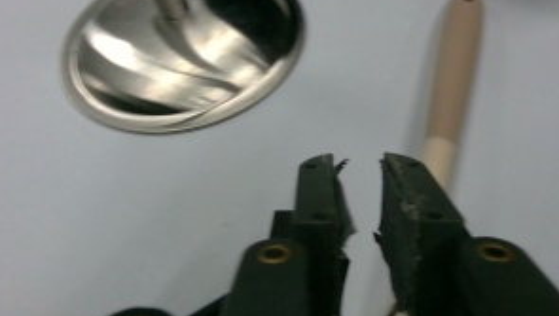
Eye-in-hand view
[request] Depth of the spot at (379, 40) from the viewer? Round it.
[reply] 0.24 m
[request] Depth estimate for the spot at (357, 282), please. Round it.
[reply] 0.17 m
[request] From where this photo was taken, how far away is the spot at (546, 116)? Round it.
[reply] 0.20 m
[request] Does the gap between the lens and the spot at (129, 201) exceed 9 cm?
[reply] yes
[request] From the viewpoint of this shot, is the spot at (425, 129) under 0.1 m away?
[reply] no
